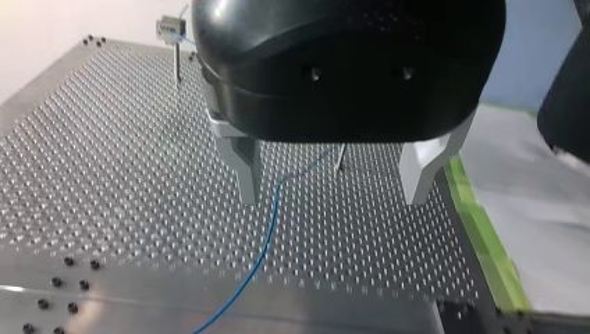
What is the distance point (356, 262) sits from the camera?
1.861ft

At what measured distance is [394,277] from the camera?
55.8 cm

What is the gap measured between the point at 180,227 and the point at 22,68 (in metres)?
1.38

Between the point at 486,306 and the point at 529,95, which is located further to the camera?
the point at 529,95

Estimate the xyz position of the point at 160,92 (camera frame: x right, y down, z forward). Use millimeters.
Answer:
(-278, -175, 849)

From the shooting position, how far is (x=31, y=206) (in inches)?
21.94

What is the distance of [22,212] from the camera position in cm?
54.8

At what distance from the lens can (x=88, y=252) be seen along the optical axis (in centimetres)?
51.3

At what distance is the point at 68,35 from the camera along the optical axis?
1.46 meters

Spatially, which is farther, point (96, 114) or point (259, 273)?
point (96, 114)

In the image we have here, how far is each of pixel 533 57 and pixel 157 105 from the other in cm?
105.2

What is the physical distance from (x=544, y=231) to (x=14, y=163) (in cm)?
82.4

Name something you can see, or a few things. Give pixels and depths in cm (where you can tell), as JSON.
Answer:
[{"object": "thin post", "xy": [340, 159], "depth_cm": 72.5}, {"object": "perforated table", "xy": [105, 173], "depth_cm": 63.2}, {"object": "blue cable", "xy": [270, 233]}]

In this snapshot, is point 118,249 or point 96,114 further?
point 96,114

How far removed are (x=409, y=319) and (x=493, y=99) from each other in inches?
34.35

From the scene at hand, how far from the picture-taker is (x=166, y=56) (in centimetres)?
98.8

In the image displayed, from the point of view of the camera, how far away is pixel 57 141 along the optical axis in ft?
2.21

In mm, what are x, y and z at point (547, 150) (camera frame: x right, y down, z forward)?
(556, -65, 953)
